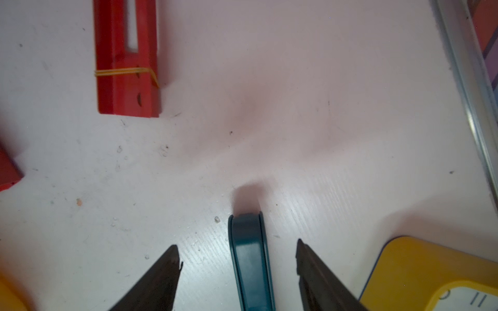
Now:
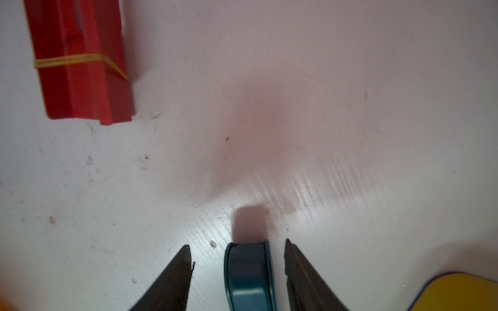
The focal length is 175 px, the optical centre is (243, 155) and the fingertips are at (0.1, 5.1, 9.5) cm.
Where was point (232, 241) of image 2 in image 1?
[233, 214]
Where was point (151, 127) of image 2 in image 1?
[173, 123]
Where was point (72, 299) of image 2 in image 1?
[86, 278]
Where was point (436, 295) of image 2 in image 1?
[391, 255]
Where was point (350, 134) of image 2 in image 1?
[319, 130]
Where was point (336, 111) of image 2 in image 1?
[309, 113]
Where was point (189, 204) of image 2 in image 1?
[199, 185]
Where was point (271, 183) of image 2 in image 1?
[263, 167]
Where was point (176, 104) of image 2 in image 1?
[193, 106]
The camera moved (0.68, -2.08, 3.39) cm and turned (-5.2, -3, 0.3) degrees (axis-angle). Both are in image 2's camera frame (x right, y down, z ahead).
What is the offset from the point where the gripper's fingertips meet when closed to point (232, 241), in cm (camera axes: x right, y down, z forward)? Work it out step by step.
Same point in image 1: (233, 214)
Lens distortion: small
Without the rotation = (233, 214) rotated by (5.2, 3, -0.3) degrees = (243, 197)
Disparity in y = 197 - 241 = -44 px
Pixels from centre = 197 - 155 = 42 px
Depth = (focal length * move down - pixels from centre * move ahead) / disparity = (175 * (-2.08) - 42 * 3.39) / (-44) = (-364 - 142.38) / (-44) = -506.38 / (-44) = 11.5 cm
Right of the camera: about -0.7 cm
Down from the camera: about 5.3 cm
From the fingertips = (right, down, depth) - fingertips = (-0.7, 5.3, 11.5) - (0.1, 5.1, 9.5) = (-0.8, 0.2, 2.0) cm
Between the fingers? no
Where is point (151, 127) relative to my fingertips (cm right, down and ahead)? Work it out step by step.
Same point in image 1: (173, 123)
Lens distortion: small
Without the rotation = (173, 123) rotated by (5.2, 3, -0.3) degrees = (182, 107)
Disparity in x = 182 - 151 = 31 px
Pixels from centre = 182 - 243 = -61 px
Depth = (focal length * move right - pixels from centre * move ahead) / disparity = (175 * 0.68 - (-61) * 3.39) / 31 = (119 - (-206.79)) / 31 = 325.79 / 31 = 10.5 cm
Right of the camera: about -5.5 cm
Down from the camera: about -1.5 cm
From the fingertips = (right, down, depth) - fingertips = (-5.5, -1.5, 10.5) - (0.1, 5.1, 9.5) = (-5.6, -6.6, 1.0) cm
Between the fingers? no
